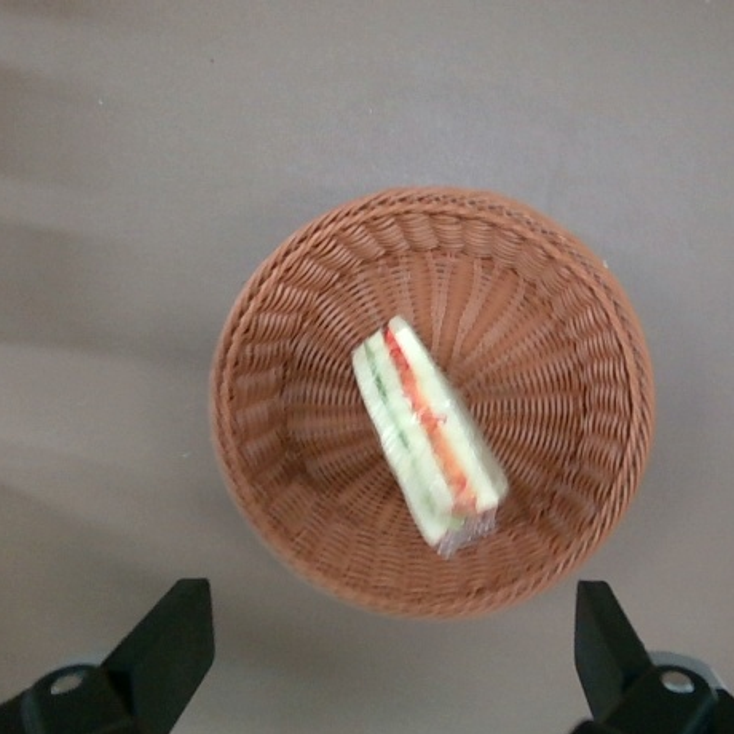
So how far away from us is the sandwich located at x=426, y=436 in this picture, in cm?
It's about 36.5 cm away.
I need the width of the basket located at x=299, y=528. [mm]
Roughly 291 mm.
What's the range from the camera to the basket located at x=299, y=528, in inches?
Estimated at 17.5 in.
